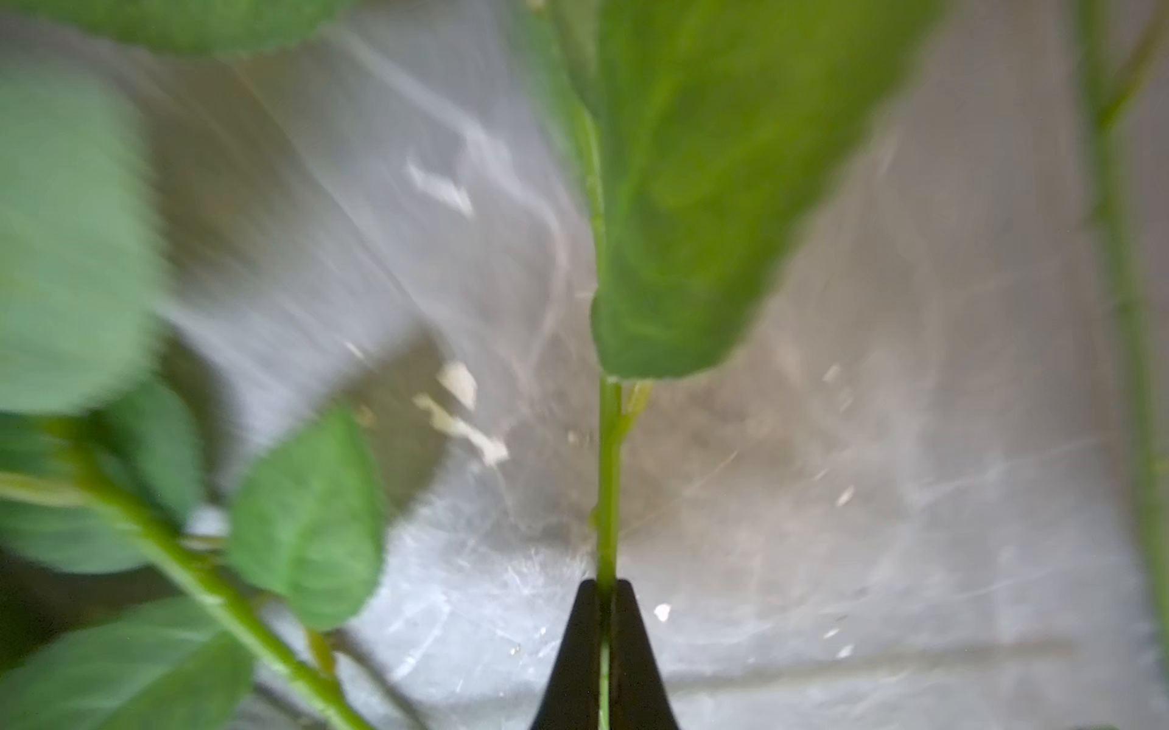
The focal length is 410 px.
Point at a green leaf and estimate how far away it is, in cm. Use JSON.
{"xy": [306, 541], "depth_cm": 8.1}
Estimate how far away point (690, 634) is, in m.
0.121
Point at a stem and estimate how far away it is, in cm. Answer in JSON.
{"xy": [128, 513], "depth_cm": 7.8}
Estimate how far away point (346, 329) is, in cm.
8.8
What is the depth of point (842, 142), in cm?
9.5
